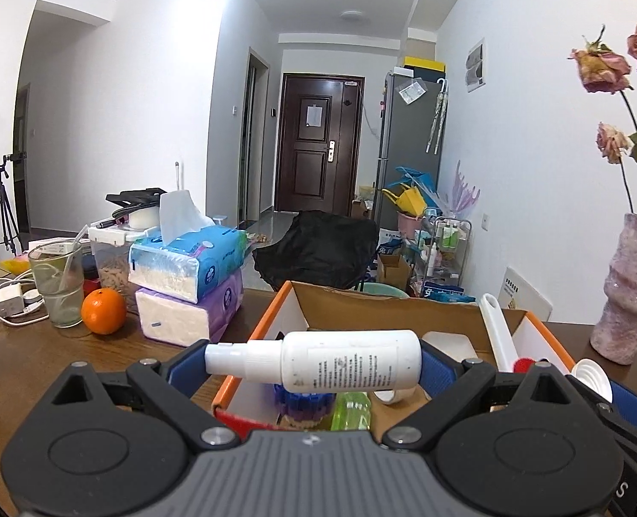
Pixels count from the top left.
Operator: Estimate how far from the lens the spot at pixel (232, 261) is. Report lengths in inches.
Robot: 15.8 inches
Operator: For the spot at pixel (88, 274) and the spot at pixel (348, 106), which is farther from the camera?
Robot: the spot at pixel (348, 106)
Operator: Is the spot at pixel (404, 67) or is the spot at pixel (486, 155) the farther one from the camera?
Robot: the spot at pixel (404, 67)
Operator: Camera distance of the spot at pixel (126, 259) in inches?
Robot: 14.5 inches
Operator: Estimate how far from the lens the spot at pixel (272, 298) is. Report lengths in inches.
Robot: 19.7 inches
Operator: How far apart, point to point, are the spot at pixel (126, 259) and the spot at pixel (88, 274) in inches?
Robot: 4.3 inches
